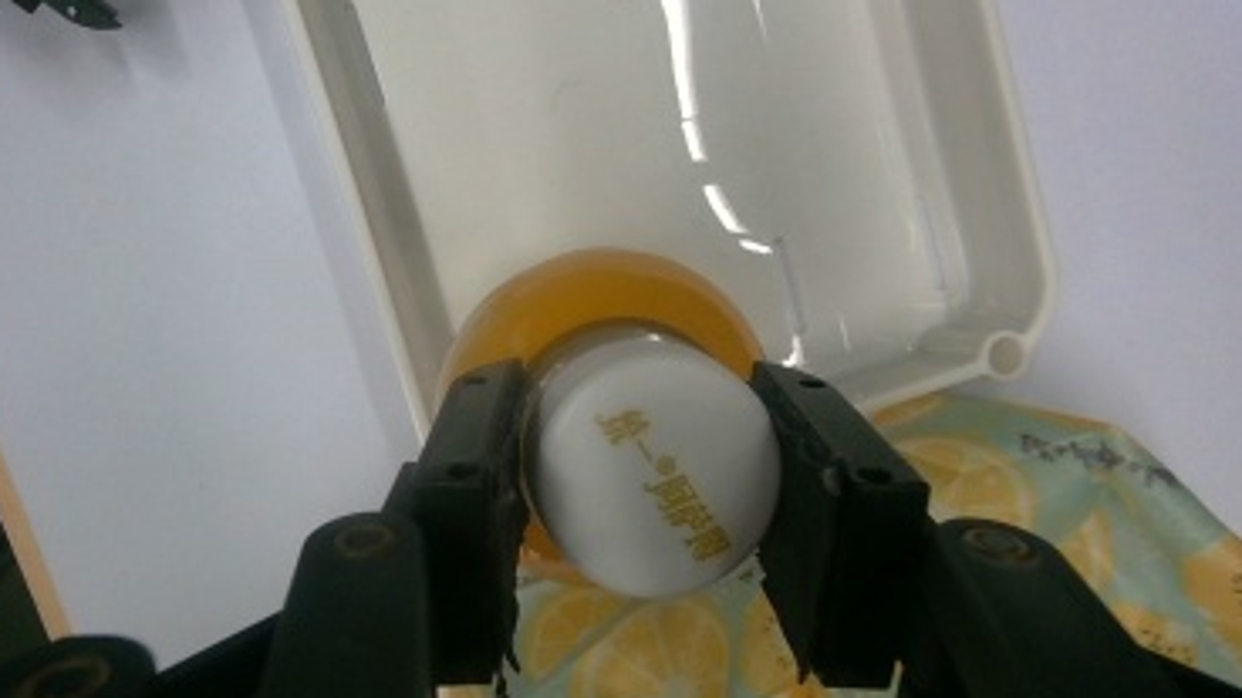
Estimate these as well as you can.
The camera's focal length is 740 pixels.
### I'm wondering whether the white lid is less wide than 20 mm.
no

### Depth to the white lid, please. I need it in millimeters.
88

